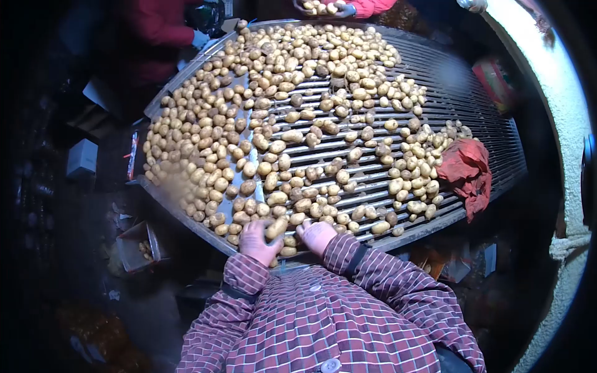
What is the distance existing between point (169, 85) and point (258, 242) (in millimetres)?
683

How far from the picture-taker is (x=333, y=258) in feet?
1.315

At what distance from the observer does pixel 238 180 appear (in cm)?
56.8

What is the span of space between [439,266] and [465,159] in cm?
62.1

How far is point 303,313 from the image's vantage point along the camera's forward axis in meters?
0.208

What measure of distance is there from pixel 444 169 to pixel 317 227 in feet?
1.717

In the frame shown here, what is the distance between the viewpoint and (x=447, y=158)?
565 mm

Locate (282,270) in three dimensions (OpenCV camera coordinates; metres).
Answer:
(-0.046, 0.230, 0.492)

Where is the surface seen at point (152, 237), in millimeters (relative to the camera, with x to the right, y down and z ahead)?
(-664, 234, 660)

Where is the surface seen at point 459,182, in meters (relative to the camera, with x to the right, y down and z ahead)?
(0.650, -0.011, 0.573)

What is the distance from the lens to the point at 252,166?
0.547m

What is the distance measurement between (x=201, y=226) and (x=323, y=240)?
0.345 meters

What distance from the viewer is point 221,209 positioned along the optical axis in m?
0.547

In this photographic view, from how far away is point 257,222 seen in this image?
16.96 inches

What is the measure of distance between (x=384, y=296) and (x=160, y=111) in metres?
0.920

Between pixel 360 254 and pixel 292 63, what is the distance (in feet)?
2.150

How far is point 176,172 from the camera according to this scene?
0.538 meters

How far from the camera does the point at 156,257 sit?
0.618m
